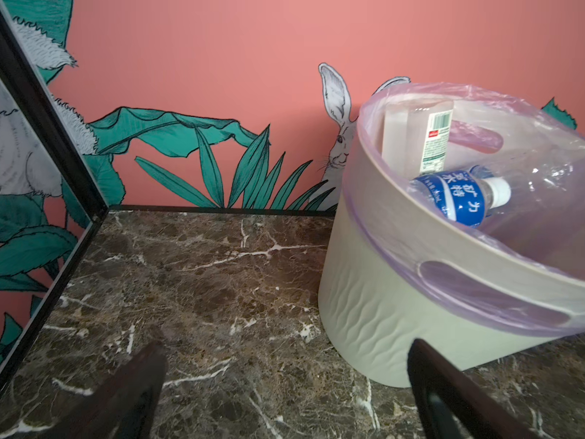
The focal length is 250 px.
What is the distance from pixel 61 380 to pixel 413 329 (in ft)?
1.430

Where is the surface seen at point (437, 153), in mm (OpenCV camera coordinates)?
(161, -69, 277)

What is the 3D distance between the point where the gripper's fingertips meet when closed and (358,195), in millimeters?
154

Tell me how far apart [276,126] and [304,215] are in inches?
8.04

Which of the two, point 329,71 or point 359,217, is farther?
point 329,71

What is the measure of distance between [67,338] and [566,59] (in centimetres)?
90.4

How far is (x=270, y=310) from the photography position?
0.416 m

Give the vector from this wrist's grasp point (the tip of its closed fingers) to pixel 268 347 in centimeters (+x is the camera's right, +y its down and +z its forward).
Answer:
(-3.3, 13.3, 28.3)

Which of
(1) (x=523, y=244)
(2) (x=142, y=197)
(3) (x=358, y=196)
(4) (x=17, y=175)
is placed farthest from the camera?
(2) (x=142, y=197)

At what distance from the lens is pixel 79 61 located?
360 mm

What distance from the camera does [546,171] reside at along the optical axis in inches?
11.48

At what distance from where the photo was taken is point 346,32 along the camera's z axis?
0.373m

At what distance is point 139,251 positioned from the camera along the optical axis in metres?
0.456

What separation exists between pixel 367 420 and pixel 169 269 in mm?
376

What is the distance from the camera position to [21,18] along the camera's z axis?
1.044ft

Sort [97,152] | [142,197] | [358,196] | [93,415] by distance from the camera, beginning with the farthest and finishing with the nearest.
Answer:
[142,197]
[97,152]
[358,196]
[93,415]

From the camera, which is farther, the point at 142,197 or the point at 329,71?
the point at 142,197

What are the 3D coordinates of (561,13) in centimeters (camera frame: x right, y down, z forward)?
(41.4, -29.6, 38.4)

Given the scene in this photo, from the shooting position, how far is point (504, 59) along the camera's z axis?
1.384 feet

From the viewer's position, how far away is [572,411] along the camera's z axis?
376mm

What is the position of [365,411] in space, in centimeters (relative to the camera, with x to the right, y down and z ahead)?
(9.7, 24.1, 34.2)

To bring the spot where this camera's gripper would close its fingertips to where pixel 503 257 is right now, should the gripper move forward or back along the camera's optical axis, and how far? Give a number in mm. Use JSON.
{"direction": "forward", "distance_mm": 50}

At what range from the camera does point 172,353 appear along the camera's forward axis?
0.357 meters

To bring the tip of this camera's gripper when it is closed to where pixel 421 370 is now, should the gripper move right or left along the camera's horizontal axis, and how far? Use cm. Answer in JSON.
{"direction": "right", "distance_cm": 4.9}

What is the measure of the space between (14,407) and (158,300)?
18.5cm

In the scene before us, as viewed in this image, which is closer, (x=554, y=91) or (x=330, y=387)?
(x=330, y=387)

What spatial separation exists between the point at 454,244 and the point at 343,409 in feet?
0.955
